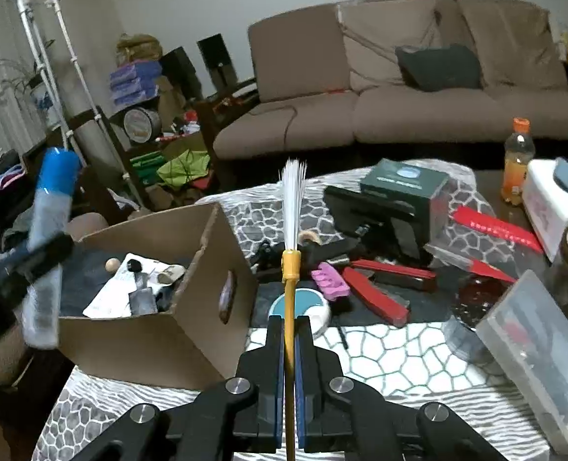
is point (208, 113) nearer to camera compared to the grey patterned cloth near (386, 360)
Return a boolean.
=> false
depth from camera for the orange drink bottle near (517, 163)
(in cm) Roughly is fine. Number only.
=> 41
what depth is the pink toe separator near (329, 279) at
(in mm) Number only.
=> 383
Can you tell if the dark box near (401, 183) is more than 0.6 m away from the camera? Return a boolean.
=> false
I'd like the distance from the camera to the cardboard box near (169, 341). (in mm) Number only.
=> 267
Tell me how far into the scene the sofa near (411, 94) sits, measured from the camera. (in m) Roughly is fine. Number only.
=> 1.13
